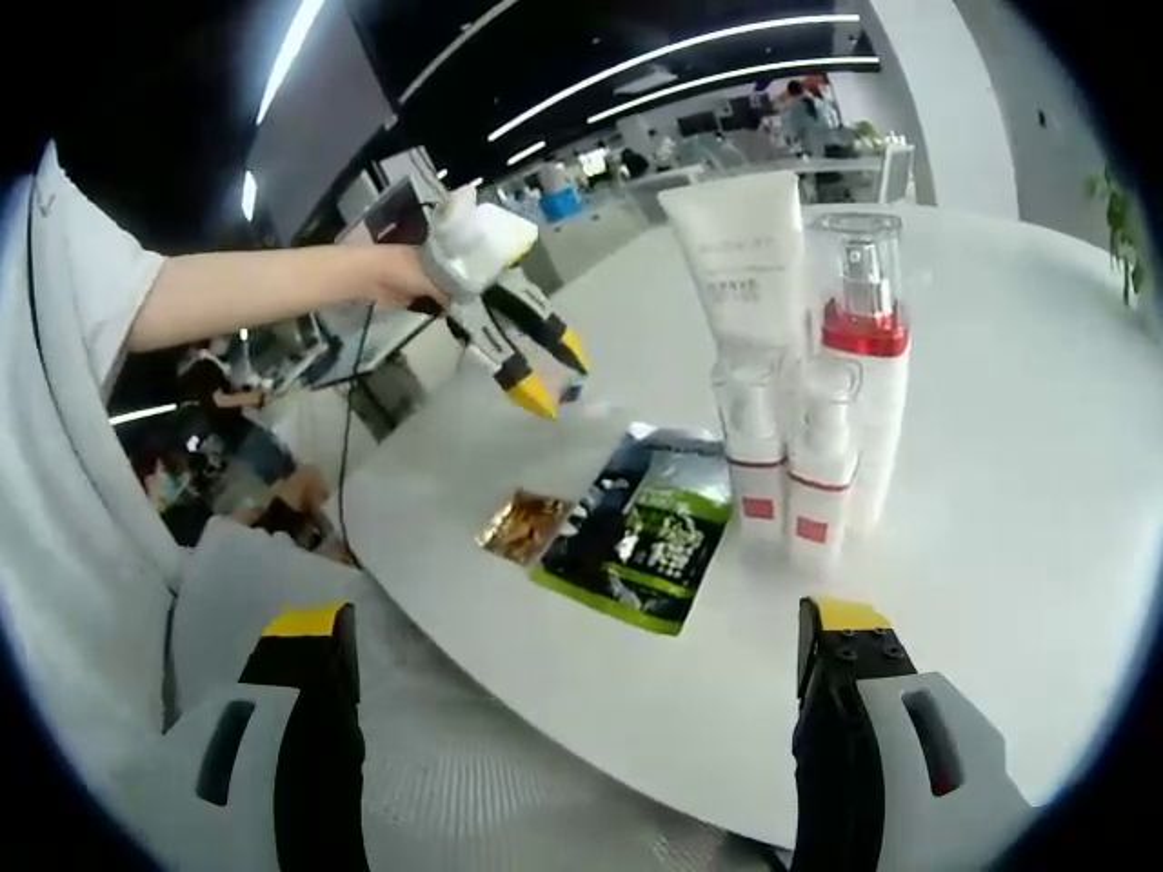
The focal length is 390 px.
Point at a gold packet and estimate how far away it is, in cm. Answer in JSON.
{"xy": [527, 522], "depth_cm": 30.1}
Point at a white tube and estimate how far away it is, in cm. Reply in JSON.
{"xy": [736, 226], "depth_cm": 12.6}
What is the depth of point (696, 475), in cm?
26.1
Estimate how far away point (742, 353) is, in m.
0.145
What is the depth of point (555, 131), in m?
3.497
